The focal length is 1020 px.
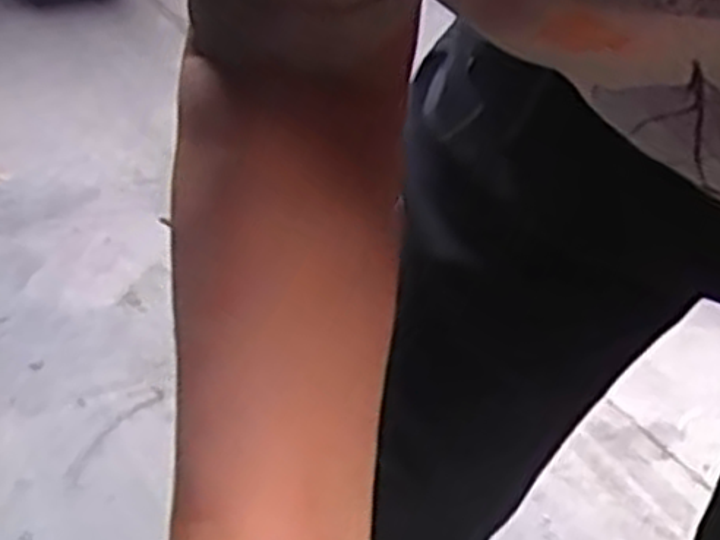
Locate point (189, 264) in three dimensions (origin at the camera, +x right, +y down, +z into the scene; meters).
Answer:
(-0.058, -0.002, 0.341)

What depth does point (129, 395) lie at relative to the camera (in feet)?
4.592

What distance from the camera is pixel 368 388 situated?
34.3cm

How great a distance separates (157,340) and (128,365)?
7.1cm

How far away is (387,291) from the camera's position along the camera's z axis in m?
0.359

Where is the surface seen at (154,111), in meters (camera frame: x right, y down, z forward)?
(-0.411, -0.316, 1.995)

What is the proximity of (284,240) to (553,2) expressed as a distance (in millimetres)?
111

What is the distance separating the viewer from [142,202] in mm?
1766

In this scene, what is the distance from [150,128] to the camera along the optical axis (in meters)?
1.958

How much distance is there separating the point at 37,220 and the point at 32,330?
294 millimetres

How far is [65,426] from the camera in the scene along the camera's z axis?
1323 millimetres

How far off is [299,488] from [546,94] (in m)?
0.282

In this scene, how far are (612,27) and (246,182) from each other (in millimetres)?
125

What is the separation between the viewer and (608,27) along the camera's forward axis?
0.271 meters

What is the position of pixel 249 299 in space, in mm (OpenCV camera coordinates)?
(-35, 9, 324)

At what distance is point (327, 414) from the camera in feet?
1.072

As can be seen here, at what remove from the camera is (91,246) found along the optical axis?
1.661 m
